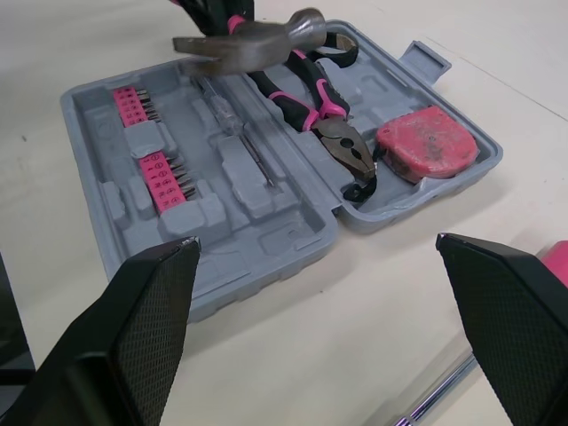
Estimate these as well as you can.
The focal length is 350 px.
[request] Determine whether the red tape measure at pixel column 425, row 147 is narrower than 11 cm. Write 1 for yes and 0 for no.
[reply] 1
